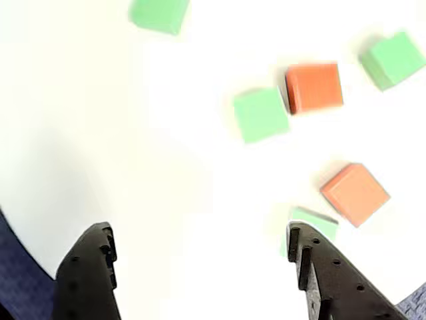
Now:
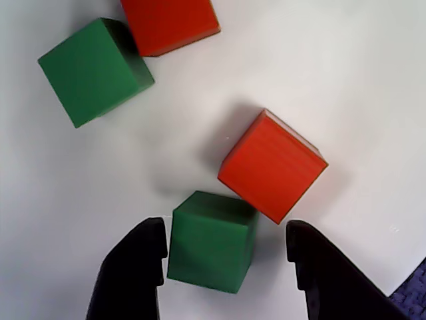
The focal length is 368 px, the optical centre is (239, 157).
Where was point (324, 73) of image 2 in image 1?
[374, 152]
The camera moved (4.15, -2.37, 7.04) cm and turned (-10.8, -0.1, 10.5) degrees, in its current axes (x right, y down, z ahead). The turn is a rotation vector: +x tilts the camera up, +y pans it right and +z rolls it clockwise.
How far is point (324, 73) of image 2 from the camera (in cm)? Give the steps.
Same point in image 1: (374, 152)
Lens distortion: too large to triangulate
Depth by eye: about 11.2 cm
